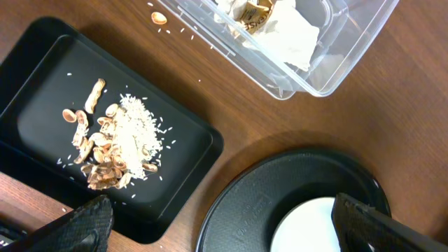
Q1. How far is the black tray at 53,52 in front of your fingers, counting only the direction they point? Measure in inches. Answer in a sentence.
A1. The approach-axis offset between the TCP and the black tray at 53,52 is 9.3 inches.

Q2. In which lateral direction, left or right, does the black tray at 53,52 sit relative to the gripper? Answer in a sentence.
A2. In this image, the black tray at 53,52 sits on the gripper's left.

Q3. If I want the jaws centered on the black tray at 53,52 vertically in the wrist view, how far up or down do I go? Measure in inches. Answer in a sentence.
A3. In the end effector frame, the vertical misalignment between the approach axis and the black tray at 53,52 is 1.2 inches up.

